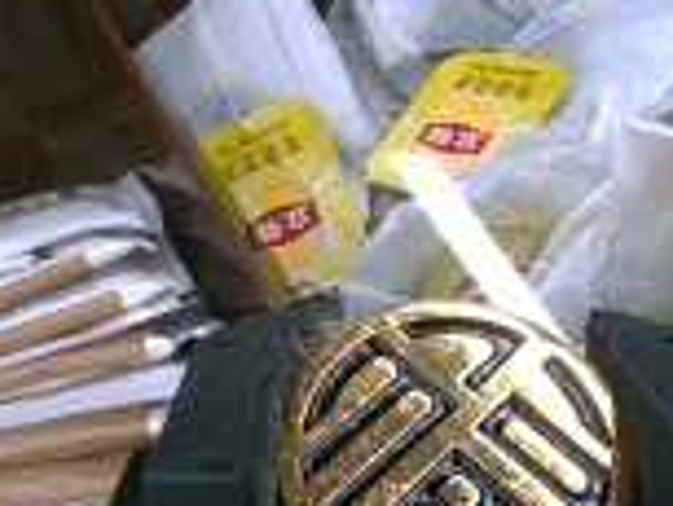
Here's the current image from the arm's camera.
- Find the depth of point (644, 129). (Unit: inches)
- 6 inches
- Depth estimate for point (384, 499), please. (Unit: inches)
- 3 inches
- Say the depth of point (208, 283). (Unit: inches)
- 6 inches
- Camera distance of point (147, 424)? (Unit: inches)
- 5 inches
